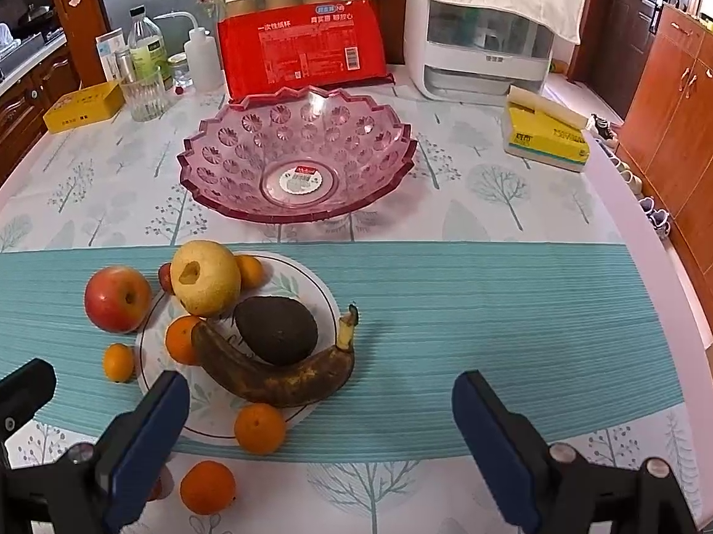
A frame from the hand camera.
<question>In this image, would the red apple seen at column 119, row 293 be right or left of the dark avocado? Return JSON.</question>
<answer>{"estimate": "left"}</answer>
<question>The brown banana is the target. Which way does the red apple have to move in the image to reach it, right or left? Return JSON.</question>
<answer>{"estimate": "right"}</answer>
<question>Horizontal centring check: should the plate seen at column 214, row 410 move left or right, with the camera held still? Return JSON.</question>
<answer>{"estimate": "right"}</answer>
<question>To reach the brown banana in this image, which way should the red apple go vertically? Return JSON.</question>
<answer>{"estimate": "down"}</answer>
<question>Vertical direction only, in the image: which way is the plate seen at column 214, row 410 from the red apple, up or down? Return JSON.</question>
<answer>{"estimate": "down"}</answer>
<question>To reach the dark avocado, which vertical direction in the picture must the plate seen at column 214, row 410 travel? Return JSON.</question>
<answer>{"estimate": "up"}</answer>
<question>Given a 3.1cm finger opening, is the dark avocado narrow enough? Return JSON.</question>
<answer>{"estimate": false}</answer>
